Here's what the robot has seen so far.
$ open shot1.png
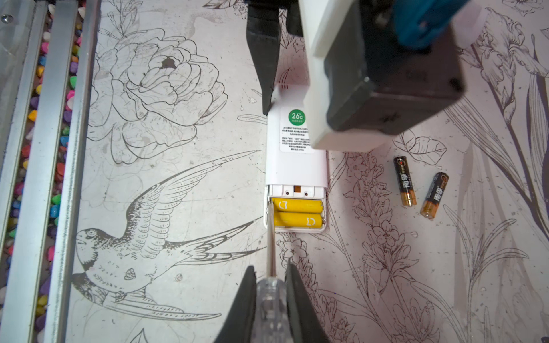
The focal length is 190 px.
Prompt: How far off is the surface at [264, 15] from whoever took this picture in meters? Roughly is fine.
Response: approximately 0.12 m

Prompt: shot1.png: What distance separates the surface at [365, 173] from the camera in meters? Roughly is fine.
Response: approximately 0.19 m

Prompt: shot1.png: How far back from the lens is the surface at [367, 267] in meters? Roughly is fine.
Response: approximately 0.17 m

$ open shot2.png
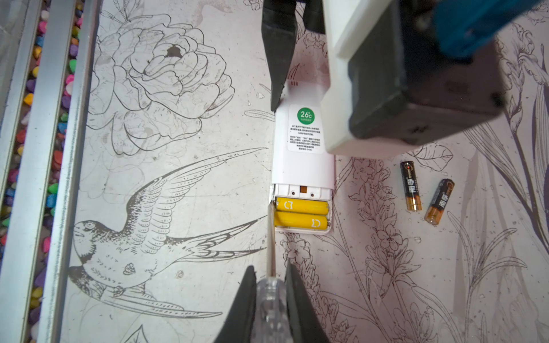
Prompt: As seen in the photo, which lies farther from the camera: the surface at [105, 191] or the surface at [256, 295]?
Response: the surface at [105, 191]

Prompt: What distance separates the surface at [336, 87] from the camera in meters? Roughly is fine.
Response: approximately 0.08 m

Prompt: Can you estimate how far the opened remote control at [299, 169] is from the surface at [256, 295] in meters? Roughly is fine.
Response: approximately 0.10 m

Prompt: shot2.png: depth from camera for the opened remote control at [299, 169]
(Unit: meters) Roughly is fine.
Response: approximately 0.16 m

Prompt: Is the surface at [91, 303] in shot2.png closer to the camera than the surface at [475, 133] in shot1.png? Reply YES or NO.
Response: YES

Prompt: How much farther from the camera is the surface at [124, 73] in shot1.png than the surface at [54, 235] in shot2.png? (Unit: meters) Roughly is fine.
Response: 0.05 m

